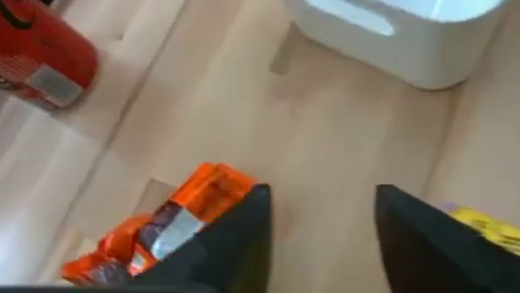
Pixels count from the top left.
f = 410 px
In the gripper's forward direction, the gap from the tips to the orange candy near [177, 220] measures 9.4 cm.
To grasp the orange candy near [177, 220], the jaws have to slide left.
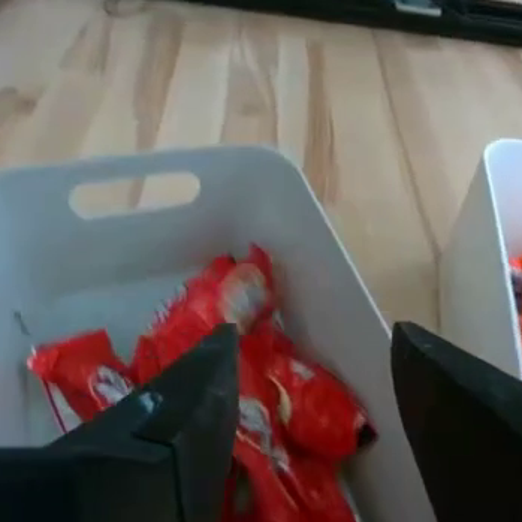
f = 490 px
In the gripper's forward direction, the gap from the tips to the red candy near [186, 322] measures 8.2 cm.
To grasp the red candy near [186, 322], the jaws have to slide left.
